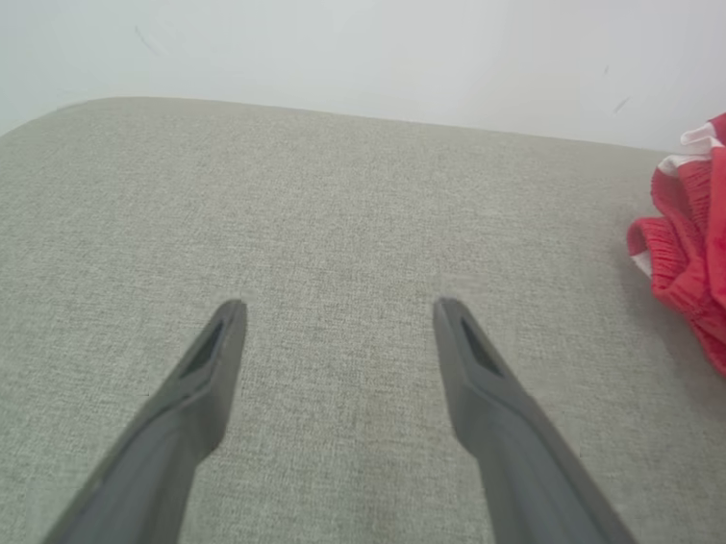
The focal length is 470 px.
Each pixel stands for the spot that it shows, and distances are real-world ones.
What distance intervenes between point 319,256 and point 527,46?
1.484ft

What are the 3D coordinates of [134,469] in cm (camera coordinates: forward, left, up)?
(6.3, 3.3, -2.9)

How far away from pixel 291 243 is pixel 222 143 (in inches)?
5.66

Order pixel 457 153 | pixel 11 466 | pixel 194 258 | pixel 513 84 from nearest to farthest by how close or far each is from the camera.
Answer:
pixel 11 466 < pixel 194 258 < pixel 457 153 < pixel 513 84

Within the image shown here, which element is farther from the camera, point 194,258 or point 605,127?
point 605,127

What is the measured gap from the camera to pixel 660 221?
229 mm

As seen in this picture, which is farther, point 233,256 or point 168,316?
point 233,256

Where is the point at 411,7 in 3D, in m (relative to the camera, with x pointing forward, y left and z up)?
(0.535, -0.053, 0.298)

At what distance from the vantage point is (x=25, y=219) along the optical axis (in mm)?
255

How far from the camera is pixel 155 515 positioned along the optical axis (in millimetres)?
63

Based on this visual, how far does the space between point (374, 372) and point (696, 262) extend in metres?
0.147

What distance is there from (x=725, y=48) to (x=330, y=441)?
64.6cm

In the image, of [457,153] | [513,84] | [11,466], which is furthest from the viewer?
[513,84]

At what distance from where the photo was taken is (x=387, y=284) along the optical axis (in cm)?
23.0

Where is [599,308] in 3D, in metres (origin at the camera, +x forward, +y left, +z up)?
(0.229, -0.115, -0.018)

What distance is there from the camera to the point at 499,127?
0.606m

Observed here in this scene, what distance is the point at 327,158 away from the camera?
0.333 meters

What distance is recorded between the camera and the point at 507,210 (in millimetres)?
291

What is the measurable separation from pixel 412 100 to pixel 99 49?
0.396 metres

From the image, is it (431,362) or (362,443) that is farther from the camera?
(431,362)

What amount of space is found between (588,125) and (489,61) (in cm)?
15.2

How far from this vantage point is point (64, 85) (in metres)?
0.590

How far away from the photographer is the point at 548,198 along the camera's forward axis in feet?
1.023
